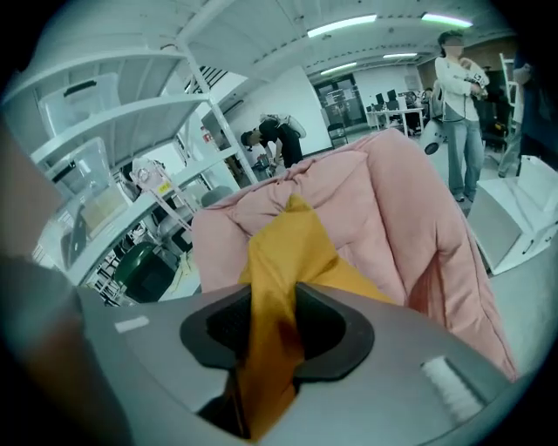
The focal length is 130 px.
> I'm wondering how far the point at [289, 97] is from the point at [209, 161].
(A) 622.9 cm
(B) 943.6 cm
(C) 271.4 cm
(D) 411.1 cm
D
> I'm wondering how far the point at [398, 219] is from the point at [345, 233].
(A) 13.8 cm
(B) 28.2 cm
(C) 57.7 cm
A
> I'm wondering how far the point at [223, 104] is from the point at [398, 227].
(A) 940.9 cm
(B) 484.7 cm
B
> depth of the point at [209, 161]
(A) 31.0 cm
(B) 66.6 cm
B
